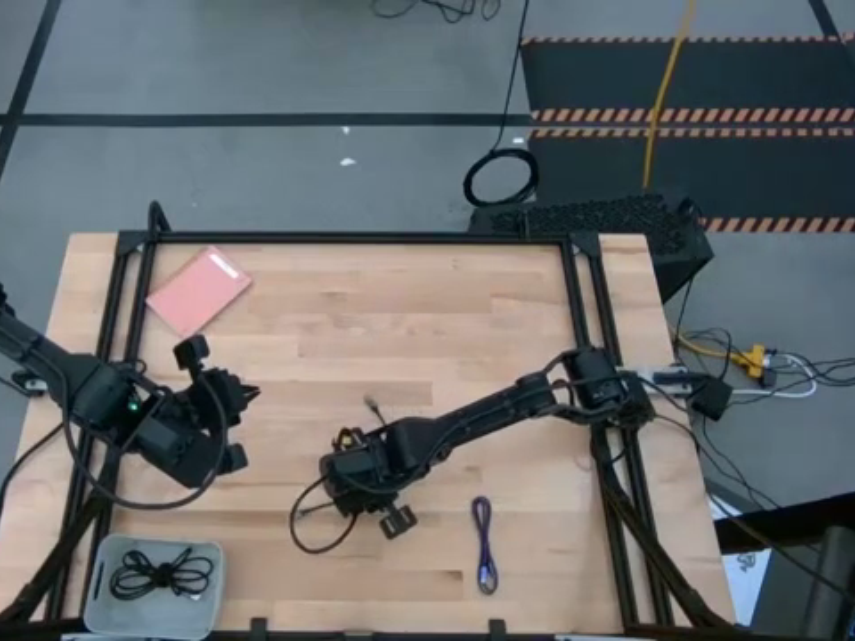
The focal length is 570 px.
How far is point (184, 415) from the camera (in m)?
0.68
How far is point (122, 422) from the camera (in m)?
0.64
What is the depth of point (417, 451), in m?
0.74
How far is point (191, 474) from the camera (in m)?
0.61
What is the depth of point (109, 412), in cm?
59.8
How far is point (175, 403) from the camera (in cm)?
68.1
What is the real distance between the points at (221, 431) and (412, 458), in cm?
25.1
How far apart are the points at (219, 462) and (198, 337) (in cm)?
16.1
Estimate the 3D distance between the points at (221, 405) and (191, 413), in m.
0.04
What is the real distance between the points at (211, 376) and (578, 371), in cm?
45.1
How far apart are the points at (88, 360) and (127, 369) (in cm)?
4.1
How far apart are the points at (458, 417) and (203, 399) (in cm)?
32.0
